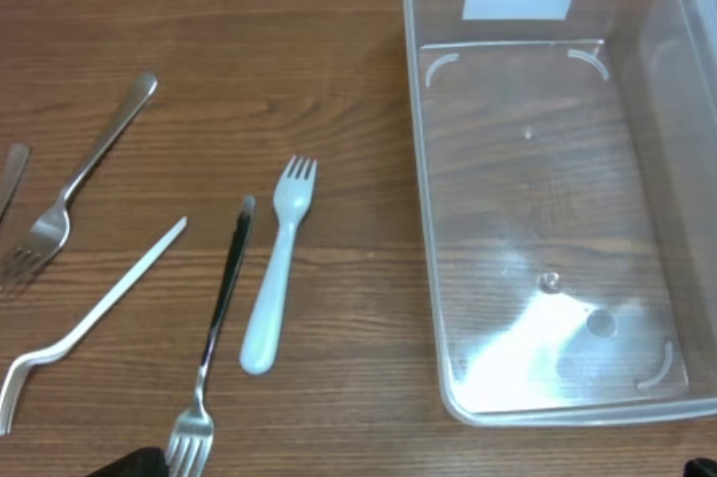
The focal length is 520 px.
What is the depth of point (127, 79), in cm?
39.4
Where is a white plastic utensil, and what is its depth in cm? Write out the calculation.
Position in the image: (293, 191)
Endpoints: (252, 374), (302, 157)
Span in the image = sqrt((302 - 252)**2 + (374 - 157)**2) = 223 px
Real span ~ 15.7 cm
Depth = focal length * real span / span in the image = 520 * 15.7 / 223 = 36.6 cm
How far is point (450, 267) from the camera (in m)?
0.36
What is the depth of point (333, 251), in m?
0.36
